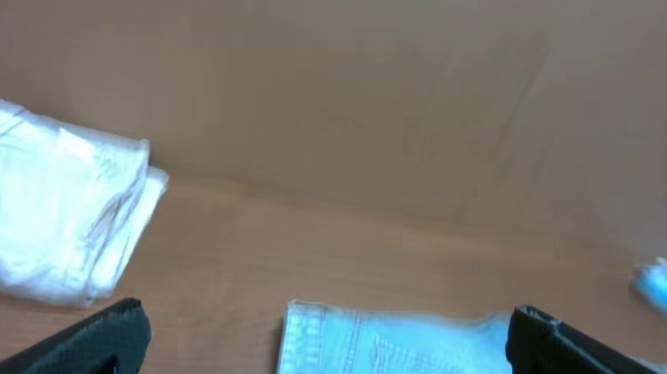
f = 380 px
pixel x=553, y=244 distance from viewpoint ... 76 centimetres.
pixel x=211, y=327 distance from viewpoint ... 42 centimetres.
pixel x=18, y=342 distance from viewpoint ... 36 centimetres.
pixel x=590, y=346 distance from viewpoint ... 7 centimetres.
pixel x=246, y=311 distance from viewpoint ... 45 centimetres.
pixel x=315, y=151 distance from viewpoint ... 63 centimetres.
